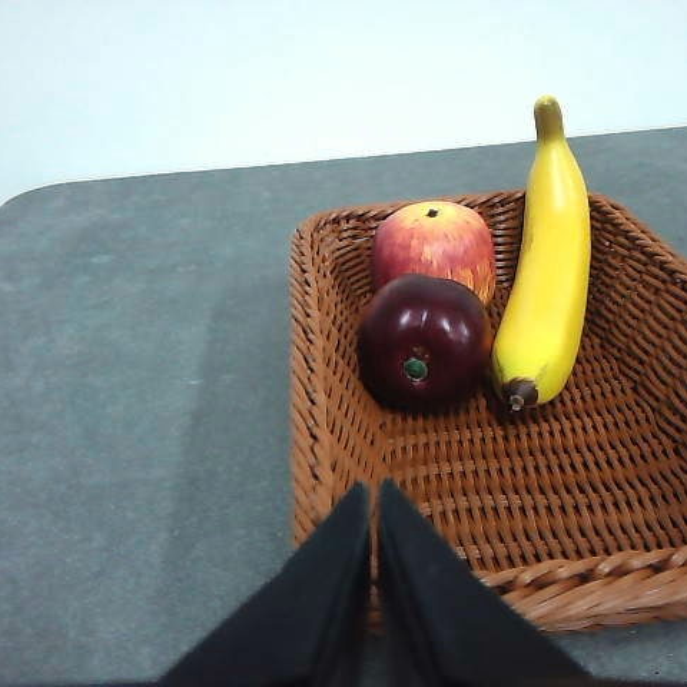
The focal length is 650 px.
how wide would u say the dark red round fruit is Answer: 0.061 metres
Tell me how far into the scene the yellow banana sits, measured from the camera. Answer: 0.296 metres
